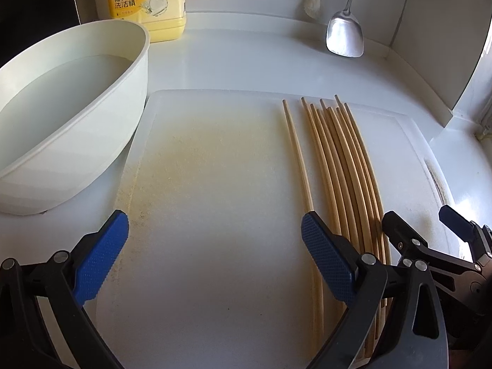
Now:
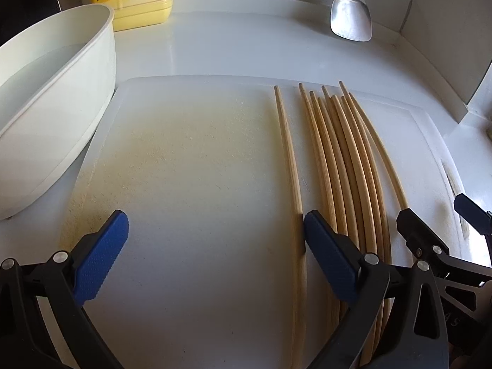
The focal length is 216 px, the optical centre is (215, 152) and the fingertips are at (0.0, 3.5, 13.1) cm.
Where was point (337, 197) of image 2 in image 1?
[338, 201]
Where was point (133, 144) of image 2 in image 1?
[173, 145]
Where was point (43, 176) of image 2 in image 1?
[92, 169]
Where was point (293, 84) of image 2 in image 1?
[296, 98]
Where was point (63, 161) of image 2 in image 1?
[109, 158]
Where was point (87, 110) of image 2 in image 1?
[132, 115]
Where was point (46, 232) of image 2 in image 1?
[91, 221]
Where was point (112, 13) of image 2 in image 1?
[146, 32]
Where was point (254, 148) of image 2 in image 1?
[271, 151]
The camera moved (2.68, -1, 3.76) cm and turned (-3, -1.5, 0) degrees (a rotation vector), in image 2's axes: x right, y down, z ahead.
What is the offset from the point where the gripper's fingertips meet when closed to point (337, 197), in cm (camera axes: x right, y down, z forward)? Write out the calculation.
In image 1: (338, 201)
Lens distortion: too large to triangulate
Estimated depth ≈ 11.7 cm
Right of the camera ≈ 7.6 cm
Down from the camera ≈ 2.8 cm
From the fingertips = (right, down, depth) − fingertips = (7.6, 2.8, 11.7) − (0.0, 3.5, 13.1) = (7.6, -0.7, -1.4) cm
Between the fingers? no
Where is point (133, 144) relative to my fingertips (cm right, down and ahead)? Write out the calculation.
In image 1: (173, 145)
Lens distortion: small
Without the rotation = (173, 145) rotated by (3, 1.5, 0) degrees = (179, 134)
Disparity in x = 179 − 133 = 46 px
Pixels from centre = 179 − 215 = -36 px
Depth = (focal length × move right − pixels from centre × move ahead) / disparity = (216 × 2.68 − (-36) × 3.76) / 46 = (578.88 − (-135.36)) / 46 = 714.24 / 46 = 15.5 cm
Right of the camera ≈ -6.2 cm
Down from the camera ≈ -0.6 cm
From the fingertips = (right, down, depth) − fingertips = (-6.2, -0.6, 15.5) − (0.0, 3.5, 13.1) = (-6.2, -4.1, 2.4) cm
Between the fingers? no
